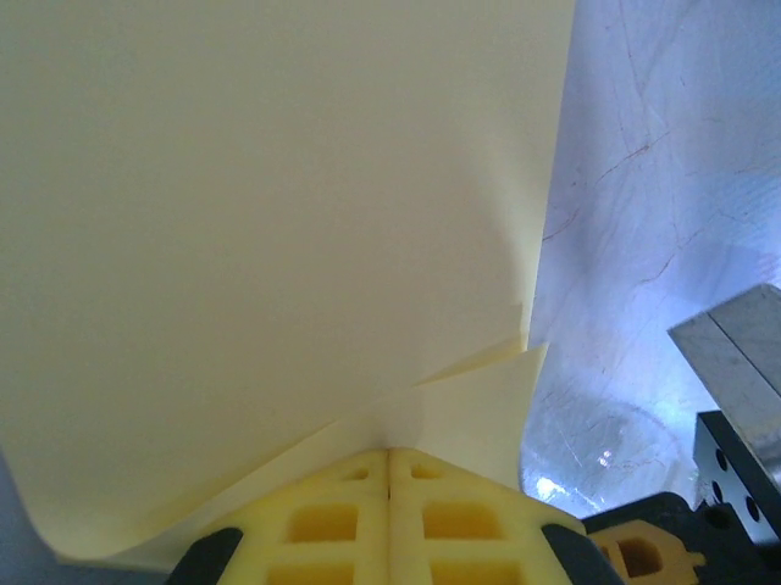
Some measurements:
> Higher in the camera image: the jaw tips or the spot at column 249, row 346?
In the camera image, the spot at column 249, row 346 appears higher than the jaw tips.
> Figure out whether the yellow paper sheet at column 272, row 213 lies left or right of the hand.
Pretty sure it's left.
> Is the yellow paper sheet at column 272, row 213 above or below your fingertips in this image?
The yellow paper sheet at column 272, row 213 appears above the fingertips in the image.
